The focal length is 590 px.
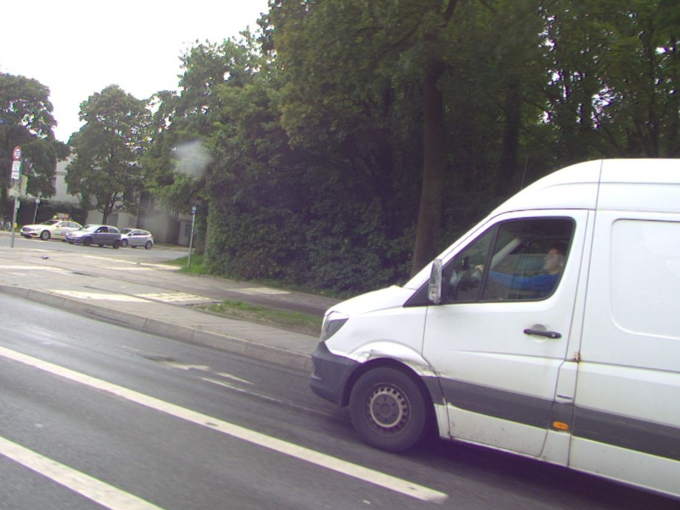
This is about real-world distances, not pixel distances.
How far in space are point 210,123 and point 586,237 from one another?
80.9 ft

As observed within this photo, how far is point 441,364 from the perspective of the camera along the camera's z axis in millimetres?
4898

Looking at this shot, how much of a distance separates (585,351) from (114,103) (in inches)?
2002

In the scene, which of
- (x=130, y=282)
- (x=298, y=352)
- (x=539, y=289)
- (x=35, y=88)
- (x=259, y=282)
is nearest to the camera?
(x=539, y=289)

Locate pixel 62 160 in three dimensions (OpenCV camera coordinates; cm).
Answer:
(-2421, -792, 4918)

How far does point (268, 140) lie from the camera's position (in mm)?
17315

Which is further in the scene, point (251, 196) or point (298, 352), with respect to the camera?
point (251, 196)

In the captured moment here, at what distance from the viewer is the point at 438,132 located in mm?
11090

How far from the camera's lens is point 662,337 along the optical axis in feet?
14.1

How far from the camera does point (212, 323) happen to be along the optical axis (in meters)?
10.1

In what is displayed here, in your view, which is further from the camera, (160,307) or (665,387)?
(160,307)

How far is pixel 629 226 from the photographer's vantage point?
4.53 meters

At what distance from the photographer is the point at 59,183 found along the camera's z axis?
2184 inches

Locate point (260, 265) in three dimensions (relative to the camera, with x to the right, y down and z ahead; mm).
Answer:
(-2584, 344, 18941)

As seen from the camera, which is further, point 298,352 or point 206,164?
point 206,164

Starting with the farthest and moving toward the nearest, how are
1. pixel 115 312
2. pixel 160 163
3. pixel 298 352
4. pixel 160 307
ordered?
1. pixel 160 163
2. pixel 160 307
3. pixel 115 312
4. pixel 298 352

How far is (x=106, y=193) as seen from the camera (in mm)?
47841

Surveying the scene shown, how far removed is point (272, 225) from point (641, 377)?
1513 centimetres

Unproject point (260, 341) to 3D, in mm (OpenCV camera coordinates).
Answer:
(-1184, 1232, 8623)

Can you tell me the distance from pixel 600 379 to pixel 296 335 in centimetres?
669

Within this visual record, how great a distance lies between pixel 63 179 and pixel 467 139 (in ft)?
160

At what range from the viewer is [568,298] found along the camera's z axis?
4689 millimetres

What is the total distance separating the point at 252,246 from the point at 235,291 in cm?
346
